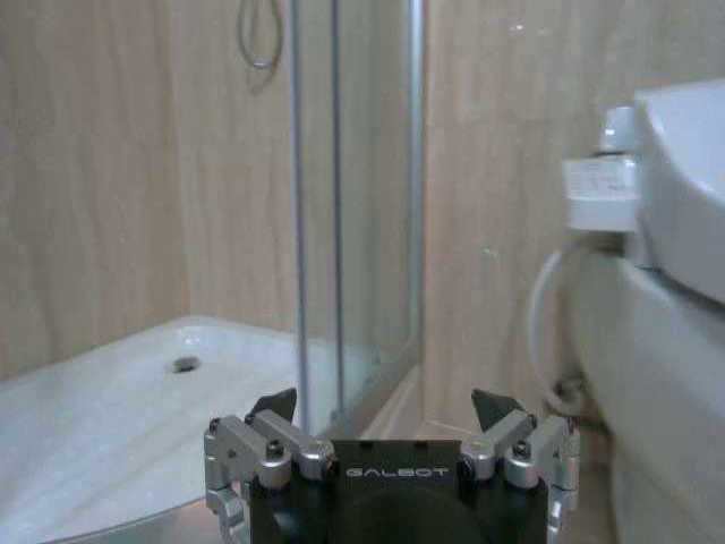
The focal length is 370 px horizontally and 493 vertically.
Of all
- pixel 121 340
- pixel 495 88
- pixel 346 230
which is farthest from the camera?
pixel 121 340

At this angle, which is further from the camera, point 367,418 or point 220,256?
point 220,256

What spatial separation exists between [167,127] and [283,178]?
0.444 m

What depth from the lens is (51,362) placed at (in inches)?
36.42

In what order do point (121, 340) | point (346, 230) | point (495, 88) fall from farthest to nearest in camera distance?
point (121, 340)
point (495, 88)
point (346, 230)

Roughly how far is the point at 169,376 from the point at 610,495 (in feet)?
3.481

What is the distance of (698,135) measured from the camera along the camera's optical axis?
0.373 m

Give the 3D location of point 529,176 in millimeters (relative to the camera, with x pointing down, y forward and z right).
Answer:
(-166, 810, 364)

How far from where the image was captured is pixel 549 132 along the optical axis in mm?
780

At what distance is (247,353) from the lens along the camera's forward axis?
1083mm

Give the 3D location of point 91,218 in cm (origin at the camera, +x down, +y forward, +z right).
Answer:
(-11.8, 99.2, -73.7)

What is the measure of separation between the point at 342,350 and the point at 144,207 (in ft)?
2.747

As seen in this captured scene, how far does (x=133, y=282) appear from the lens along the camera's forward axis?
1.094 metres

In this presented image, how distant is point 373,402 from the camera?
0.727 meters

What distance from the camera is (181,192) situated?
1207 mm

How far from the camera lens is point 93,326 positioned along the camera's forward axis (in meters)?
1.004

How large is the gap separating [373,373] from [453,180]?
0.396m

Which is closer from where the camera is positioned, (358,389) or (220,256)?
(358,389)

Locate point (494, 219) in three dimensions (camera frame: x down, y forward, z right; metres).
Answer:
(-0.100, 0.855, 0.302)

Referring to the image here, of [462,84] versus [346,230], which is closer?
[346,230]

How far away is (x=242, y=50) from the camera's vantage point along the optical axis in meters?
1.050

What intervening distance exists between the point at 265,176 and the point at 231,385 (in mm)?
453

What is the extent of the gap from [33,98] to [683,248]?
1.237 m
